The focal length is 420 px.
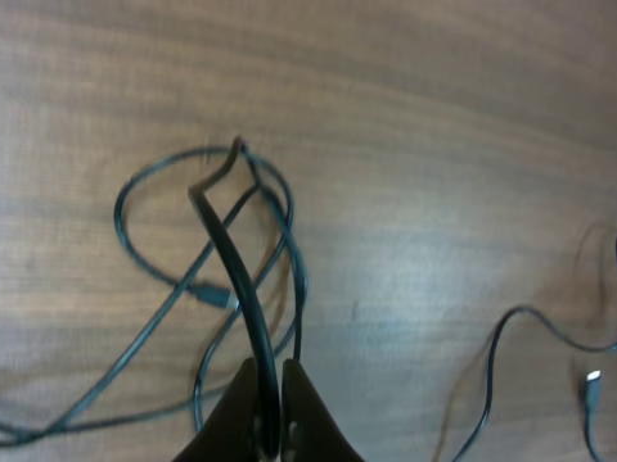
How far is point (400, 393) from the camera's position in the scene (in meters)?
0.283

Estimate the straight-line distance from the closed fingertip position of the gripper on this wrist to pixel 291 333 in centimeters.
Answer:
15.1

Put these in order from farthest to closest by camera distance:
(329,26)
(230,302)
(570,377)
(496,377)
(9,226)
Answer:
(570,377) → (496,377) → (329,26) → (230,302) → (9,226)

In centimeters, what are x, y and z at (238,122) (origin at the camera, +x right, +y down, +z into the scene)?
(-3.9, -6.0, 22.7)

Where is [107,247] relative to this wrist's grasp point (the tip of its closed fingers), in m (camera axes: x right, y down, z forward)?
(-0.090, -0.026, 0.101)

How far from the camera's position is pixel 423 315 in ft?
0.956

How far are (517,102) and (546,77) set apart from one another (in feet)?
0.143

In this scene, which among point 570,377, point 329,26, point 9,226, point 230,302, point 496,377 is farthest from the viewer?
point 570,377

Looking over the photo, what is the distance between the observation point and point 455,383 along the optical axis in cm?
30.7

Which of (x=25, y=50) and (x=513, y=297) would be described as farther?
(x=513, y=297)

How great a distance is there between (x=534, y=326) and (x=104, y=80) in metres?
0.352

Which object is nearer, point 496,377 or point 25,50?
point 25,50

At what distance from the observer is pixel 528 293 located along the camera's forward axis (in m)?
0.344

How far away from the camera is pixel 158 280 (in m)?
0.208

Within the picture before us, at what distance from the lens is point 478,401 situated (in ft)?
1.044

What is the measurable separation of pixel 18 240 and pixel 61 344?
52mm

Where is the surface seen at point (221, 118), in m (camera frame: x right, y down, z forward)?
(-0.047, -0.061, 0.223)

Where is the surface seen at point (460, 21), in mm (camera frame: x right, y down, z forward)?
(108, -151, 306)

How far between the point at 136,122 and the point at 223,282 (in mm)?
94

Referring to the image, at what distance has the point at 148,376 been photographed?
205 mm

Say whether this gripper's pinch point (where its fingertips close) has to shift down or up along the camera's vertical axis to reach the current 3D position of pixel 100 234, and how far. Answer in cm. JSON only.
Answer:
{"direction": "up", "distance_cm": 3.2}

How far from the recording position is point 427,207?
0.292 meters

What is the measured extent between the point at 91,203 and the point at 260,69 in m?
0.116

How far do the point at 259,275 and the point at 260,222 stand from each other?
30mm

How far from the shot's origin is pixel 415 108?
0.287 meters

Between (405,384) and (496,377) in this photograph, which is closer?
(405,384)

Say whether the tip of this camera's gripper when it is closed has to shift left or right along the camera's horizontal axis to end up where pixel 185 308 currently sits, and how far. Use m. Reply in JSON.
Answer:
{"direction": "left", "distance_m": 0.056}
